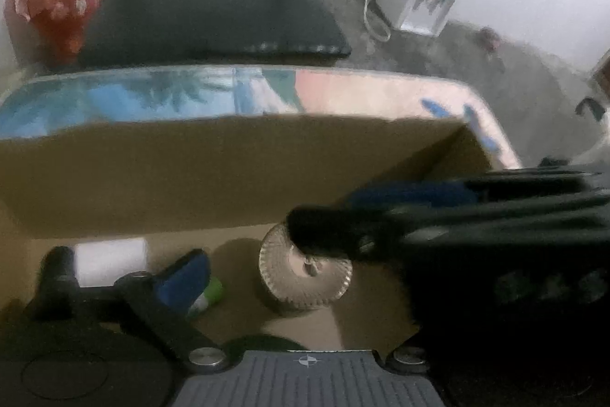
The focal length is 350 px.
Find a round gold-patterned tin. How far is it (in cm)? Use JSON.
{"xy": [306, 277], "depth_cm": 19.3}
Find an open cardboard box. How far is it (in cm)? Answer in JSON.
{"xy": [216, 166], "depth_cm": 18.1}
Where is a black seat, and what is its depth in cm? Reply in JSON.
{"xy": [216, 9], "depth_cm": 46.0}
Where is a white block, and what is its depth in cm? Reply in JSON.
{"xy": [110, 263], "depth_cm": 17.8}
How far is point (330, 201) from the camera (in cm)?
24.4
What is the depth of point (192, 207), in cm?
20.8
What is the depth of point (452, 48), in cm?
144.2
